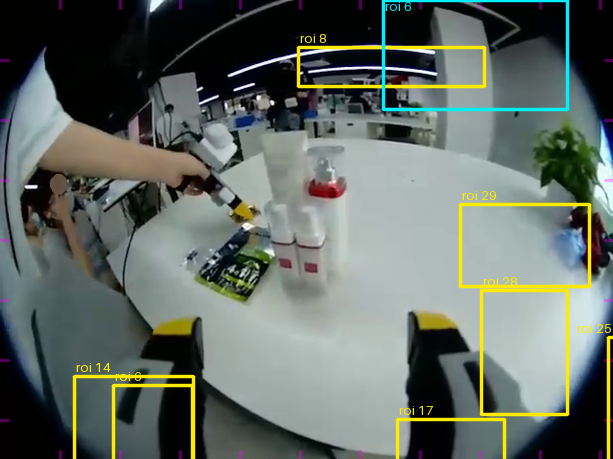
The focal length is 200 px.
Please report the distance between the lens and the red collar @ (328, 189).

Approximately 20.5 cm

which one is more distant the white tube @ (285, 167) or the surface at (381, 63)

The surface at (381, 63)

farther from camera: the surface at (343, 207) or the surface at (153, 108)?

The surface at (153, 108)

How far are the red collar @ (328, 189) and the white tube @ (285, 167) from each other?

Approximately 5.4 cm

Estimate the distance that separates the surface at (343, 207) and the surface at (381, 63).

Approximately 574.6 cm

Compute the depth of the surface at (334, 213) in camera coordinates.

Approximately 21.5 cm

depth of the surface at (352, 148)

Approximately 84.4 cm

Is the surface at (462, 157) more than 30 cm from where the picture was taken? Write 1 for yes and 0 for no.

1

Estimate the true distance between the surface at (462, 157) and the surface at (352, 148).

Approximately 57.8 cm

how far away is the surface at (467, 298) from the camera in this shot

Approximately 19.3 cm

